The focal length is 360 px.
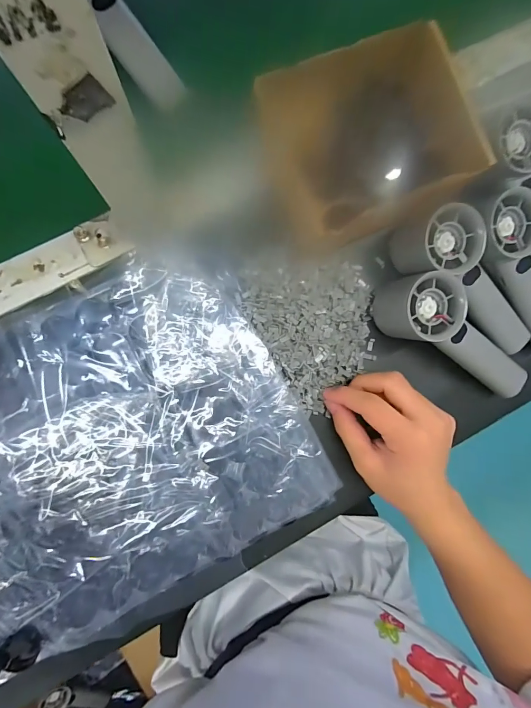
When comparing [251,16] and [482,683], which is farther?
[251,16]

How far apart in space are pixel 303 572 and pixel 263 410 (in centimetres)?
22.7

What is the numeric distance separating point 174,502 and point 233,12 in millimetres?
691

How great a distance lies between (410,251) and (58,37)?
11.66 inches

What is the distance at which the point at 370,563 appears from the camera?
1.392 feet

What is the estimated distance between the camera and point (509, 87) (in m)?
0.350

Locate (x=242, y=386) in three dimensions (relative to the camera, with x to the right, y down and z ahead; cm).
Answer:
(-2.0, 2.8, 30.7)

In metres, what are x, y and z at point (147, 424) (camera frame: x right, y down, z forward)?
(-0.101, 0.060, 0.306)

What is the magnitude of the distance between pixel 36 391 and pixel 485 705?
0.396 meters

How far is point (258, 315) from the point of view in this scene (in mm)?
318

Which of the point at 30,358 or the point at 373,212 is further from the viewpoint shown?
the point at 373,212

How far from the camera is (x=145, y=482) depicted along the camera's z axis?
12.07 inches

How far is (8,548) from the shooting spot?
29.1 cm

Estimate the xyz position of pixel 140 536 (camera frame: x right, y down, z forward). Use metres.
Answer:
(-0.107, 0.155, 0.303)

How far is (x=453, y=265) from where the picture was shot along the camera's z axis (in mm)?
308

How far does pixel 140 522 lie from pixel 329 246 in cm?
30.2

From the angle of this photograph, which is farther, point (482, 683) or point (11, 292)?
point (11, 292)

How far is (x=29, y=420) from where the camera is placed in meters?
0.293

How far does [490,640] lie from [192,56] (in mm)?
795

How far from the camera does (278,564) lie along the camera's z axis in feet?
1.381

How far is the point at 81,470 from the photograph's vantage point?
30.2 centimetres

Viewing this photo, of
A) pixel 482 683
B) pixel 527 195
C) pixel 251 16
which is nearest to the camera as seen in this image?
pixel 482 683

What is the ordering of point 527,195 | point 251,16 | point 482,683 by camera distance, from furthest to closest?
1. point 251,16
2. point 527,195
3. point 482,683
